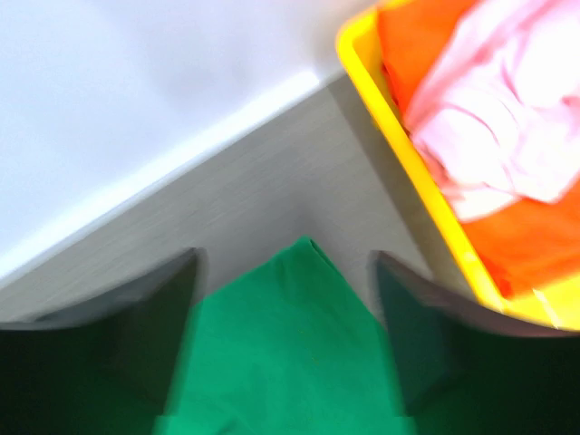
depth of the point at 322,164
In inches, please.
That's 12.5 in.

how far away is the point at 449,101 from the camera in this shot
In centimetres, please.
The camera is 22.8 cm from the point at 449,101.

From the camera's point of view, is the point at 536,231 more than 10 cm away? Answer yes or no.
Yes.

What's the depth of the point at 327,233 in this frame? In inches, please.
12.1 in, roughly.

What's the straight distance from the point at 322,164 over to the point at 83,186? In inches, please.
8.6 in

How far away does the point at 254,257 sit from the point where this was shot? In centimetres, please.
Around 32.3 cm.

